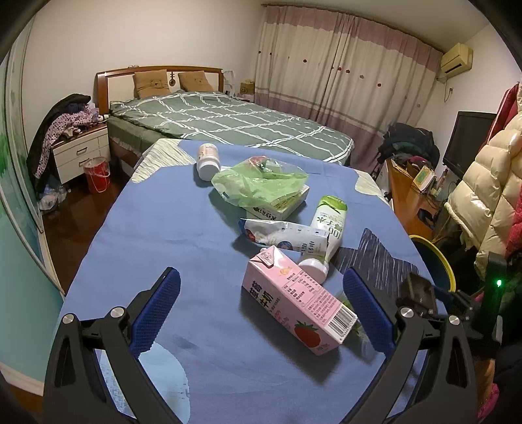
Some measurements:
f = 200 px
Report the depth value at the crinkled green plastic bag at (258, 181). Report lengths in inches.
Maybe 13.4 in.
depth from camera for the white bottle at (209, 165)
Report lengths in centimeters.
Maybe 36.2 cm.
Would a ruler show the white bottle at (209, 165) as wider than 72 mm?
No.
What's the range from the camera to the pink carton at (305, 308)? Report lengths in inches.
About 6.4 in from the camera.
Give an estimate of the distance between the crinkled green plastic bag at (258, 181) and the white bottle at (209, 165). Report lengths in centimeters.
Close to 10.1 cm.
